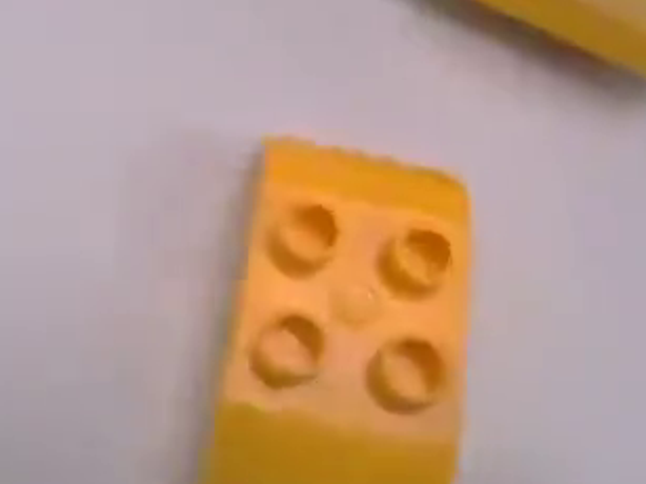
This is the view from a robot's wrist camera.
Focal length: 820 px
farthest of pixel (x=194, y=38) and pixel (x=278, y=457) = pixel (x=194, y=38)
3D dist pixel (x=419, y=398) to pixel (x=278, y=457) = 20 millimetres
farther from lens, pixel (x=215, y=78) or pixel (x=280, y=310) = pixel (x=215, y=78)
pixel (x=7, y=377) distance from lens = 122 millimetres
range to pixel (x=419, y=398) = 110 millimetres
